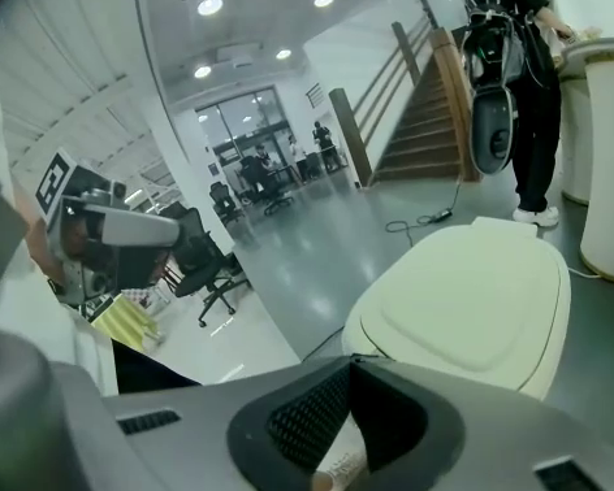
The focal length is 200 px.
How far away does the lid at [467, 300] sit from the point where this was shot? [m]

About 0.146 m.

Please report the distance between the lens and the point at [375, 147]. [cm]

254.4 cm.

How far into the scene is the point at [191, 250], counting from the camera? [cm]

200.6 cm.

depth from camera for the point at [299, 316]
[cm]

The point at [299, 316] sits about 92.1 cm away.

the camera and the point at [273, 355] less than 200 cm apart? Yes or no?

Yes

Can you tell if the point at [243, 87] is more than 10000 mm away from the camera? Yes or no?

No

